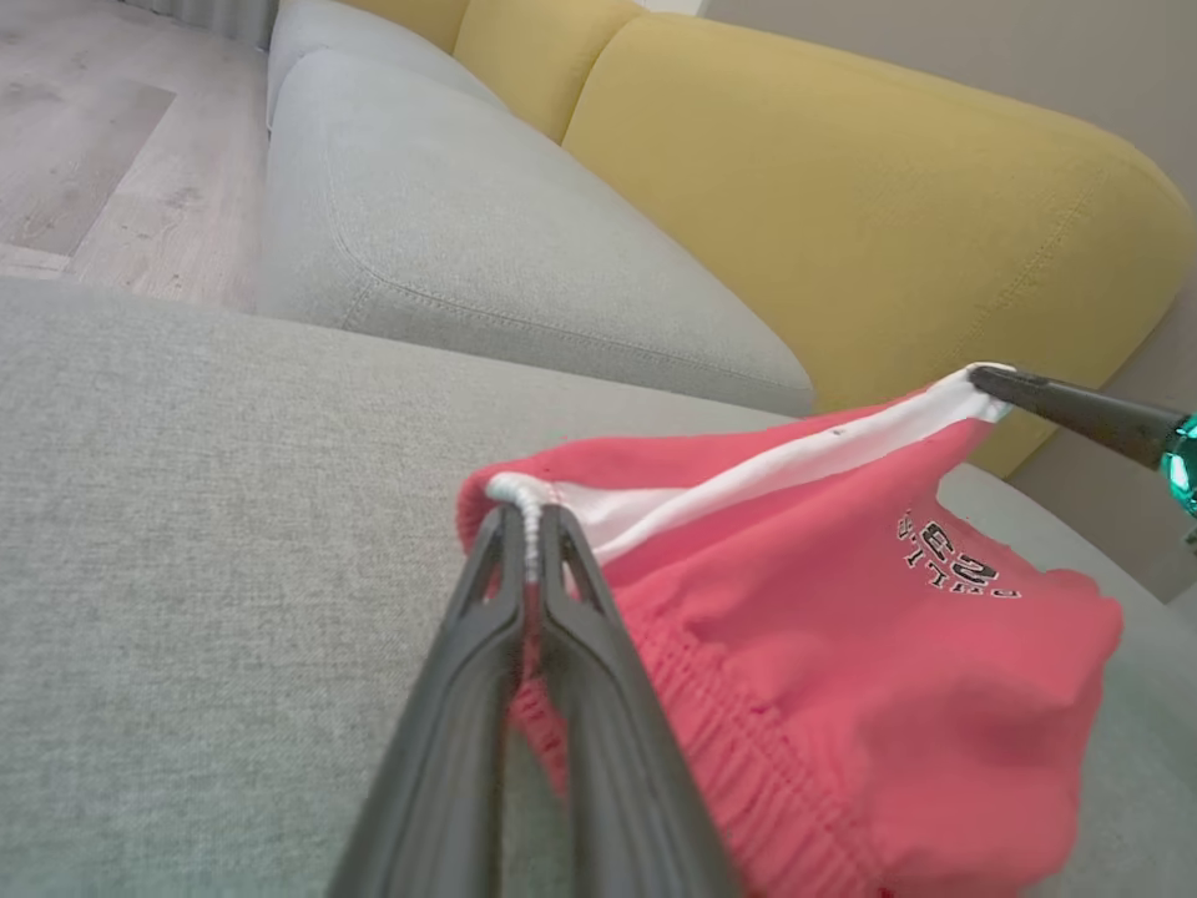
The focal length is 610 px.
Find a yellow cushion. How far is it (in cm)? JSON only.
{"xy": [929, 222], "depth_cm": 65.2}
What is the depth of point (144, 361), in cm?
20.6
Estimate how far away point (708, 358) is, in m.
0.587
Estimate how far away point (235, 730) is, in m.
0.120
